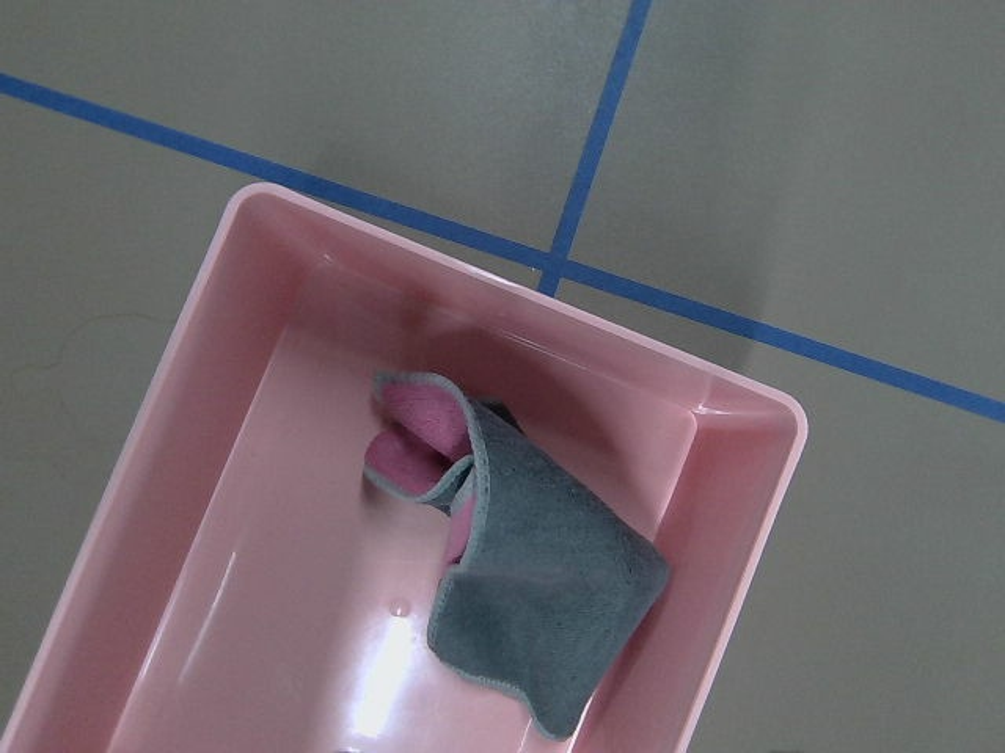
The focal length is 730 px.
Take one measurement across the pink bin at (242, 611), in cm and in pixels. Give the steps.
True size ≈ 24.6 cm
Edges: (119, 460), (703, 699)
Size in the image = √((703 − 119)² + (699 − 460)²) = 631 px
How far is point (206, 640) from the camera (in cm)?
37.6
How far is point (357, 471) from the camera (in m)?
0.381
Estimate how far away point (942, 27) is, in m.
0.403
